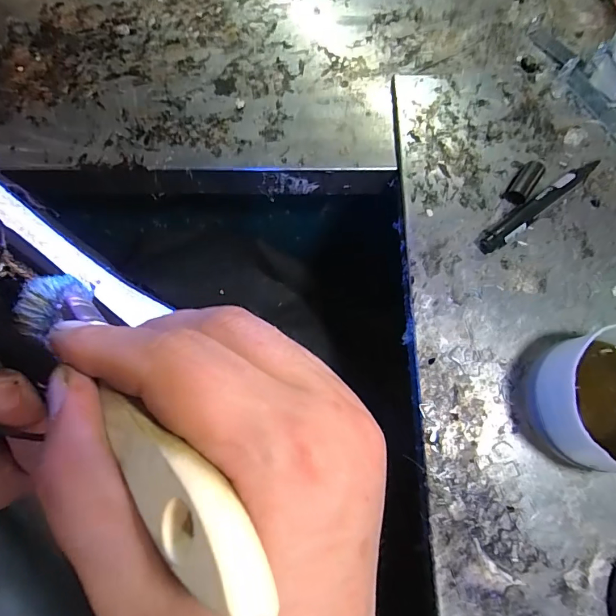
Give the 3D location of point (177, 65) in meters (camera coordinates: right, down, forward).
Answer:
(-0.124, -0.230, 0.395)

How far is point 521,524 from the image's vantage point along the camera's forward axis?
289 millimetres

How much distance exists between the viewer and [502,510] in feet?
0.957

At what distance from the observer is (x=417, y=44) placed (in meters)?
0.406

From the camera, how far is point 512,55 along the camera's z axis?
404mm

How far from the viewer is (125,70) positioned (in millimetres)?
393

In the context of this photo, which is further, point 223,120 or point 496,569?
point 223,120

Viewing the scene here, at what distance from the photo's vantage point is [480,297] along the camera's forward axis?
33.0 centimetres

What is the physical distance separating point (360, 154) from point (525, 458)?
278mm

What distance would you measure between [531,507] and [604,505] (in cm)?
5.1

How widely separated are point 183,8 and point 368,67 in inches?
7.74

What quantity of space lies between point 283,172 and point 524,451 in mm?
293

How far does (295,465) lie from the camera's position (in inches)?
3.49

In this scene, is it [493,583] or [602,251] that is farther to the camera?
[602,251]

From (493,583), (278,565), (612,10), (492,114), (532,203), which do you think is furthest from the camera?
(612,10)

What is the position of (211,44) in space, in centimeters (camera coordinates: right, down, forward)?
(-9.3, -25.5, 40.4)

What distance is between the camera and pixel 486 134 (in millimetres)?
369

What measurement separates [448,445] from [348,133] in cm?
27.4

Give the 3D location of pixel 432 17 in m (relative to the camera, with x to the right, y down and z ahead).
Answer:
(0.125, -0.291, 0.418)

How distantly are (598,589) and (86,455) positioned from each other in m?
0.336

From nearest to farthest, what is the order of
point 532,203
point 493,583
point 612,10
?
1. point 493,583
2. point 532,203
3. point 612,10

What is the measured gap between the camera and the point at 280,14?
1.363 ft

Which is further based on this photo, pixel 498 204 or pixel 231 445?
pixel 498 204
